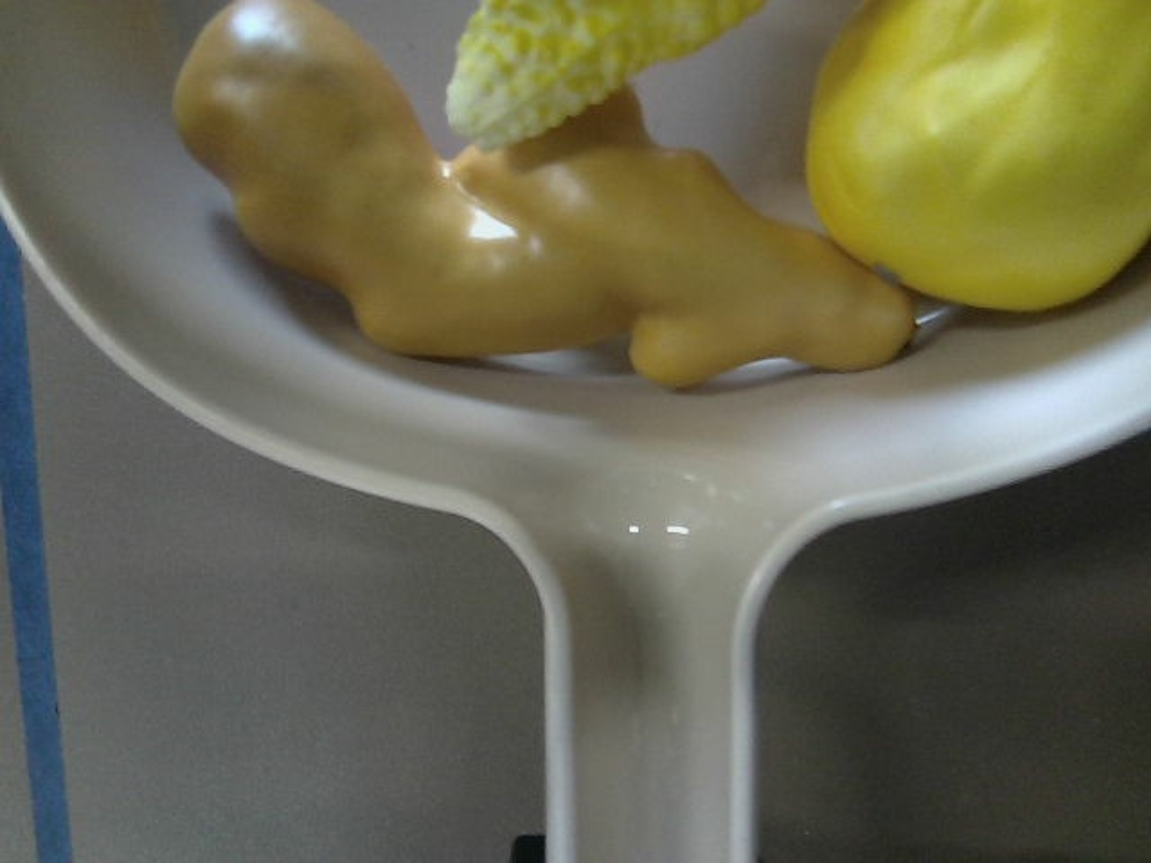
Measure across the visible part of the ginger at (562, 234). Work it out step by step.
True size: about 12.8 cm
Edge pixels: (178, 126), (911, 334)
Size in the image = sqrt((911 - 178)^2 + (334 - 126)^2) = 762 px
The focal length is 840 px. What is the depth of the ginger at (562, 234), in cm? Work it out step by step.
Distance from the camera = focal length * true size / size in the image = 840 * 12.8 / 762 = 14.1 cm
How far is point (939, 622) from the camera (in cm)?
17.9
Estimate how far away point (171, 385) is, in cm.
13.1
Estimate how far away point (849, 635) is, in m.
0.181
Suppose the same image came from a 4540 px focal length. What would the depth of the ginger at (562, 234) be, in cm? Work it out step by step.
Distance from the camera = focal length * true size / size in the image = 4540 * 12.8 / 762 = 76.3 cm
